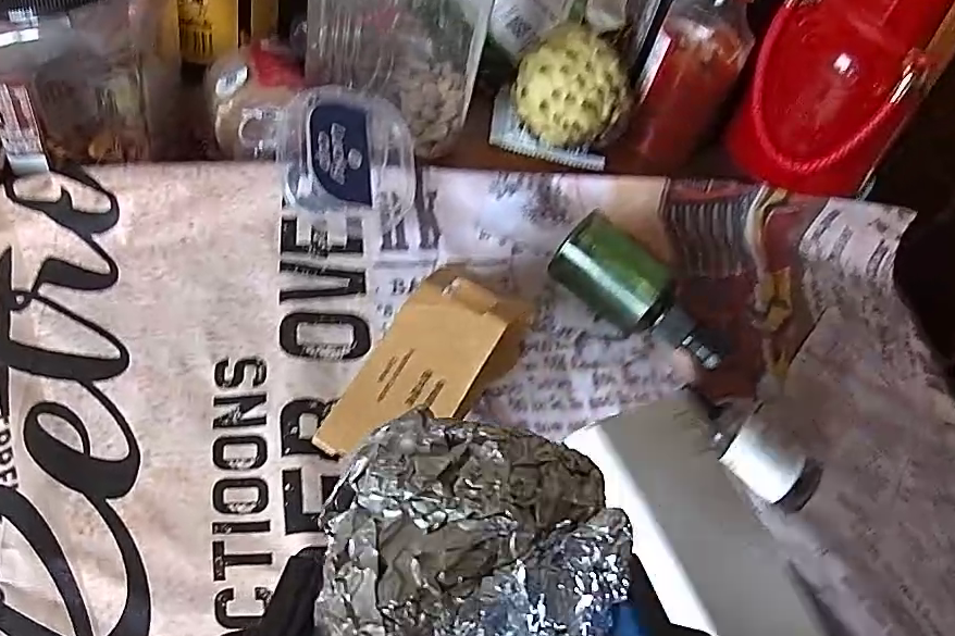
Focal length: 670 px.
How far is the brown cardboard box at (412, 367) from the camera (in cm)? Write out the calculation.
True size ≈ 4.2 cm
Edges: (378, 344), (470, 407)
Apparent size = √((470 - 378)² + (407 - 344)²) = 112 px
Depth = focal length × true size / apparent size = 670 × 4.2 / 112 = 25.1 cm
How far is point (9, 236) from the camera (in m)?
0.258
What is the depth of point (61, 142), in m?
0.249
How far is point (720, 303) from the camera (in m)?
0.343
